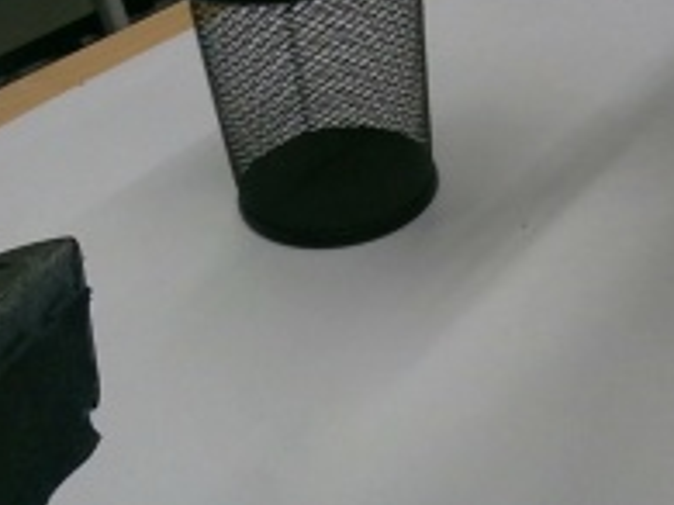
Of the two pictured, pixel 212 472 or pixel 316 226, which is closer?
pixel 212 472

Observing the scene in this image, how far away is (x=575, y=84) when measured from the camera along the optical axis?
36.6 cm

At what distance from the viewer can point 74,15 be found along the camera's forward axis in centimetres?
188.8

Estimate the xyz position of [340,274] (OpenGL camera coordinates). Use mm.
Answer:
(1, -9, -277)

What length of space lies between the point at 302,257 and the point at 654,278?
0.127 m

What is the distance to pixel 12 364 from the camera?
0.080 meters

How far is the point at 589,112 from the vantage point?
1.126 ft

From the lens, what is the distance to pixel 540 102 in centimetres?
35.7

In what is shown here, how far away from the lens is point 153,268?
0.297 metres

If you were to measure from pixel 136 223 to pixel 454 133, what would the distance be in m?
0.147

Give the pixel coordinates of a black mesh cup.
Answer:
(316, 63)

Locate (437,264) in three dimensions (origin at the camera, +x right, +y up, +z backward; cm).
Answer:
(3.7, -0.5, -27.4)

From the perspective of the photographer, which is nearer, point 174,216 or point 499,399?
point 499,399

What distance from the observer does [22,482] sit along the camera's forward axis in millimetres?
81

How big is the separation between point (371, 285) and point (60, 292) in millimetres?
184

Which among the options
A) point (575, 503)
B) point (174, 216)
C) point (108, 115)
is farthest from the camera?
point (108, 115)

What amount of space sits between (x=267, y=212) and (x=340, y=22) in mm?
82

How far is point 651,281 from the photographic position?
25.1cm
